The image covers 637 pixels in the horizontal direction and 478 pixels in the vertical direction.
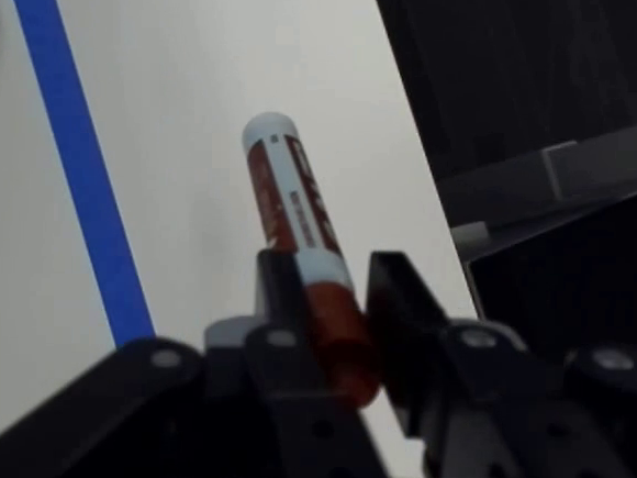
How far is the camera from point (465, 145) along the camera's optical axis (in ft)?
5.695

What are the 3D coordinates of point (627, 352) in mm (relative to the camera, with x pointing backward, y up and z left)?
(-131, -17, -45)

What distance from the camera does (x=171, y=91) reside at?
1.462ft

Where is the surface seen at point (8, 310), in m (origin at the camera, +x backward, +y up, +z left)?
(-0.369, -0.035, 0.148)

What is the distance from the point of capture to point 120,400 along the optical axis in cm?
10.7

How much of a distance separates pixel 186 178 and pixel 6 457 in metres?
0.355

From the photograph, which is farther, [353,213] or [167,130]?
[353,213]

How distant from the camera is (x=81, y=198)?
40.1cm

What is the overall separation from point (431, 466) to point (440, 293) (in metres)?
0.414

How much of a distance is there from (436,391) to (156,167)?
327 millimetres

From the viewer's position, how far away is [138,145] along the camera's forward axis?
42.7 cm

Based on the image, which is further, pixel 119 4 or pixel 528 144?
pixel 528 144

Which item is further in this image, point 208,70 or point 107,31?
point 208,70

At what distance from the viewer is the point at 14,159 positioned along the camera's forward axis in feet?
1.252

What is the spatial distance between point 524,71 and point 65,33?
1585 millimetres

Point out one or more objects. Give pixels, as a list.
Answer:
- marker (295,197)

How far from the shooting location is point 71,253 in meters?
0.394

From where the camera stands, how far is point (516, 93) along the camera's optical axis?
6.037 ft
